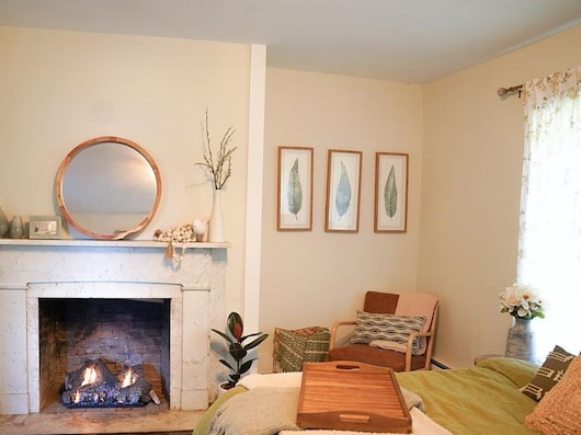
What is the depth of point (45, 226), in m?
3.393
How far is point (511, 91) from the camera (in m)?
3.563
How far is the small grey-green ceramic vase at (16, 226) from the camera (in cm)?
337.5
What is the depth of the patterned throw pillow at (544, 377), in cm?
214.8
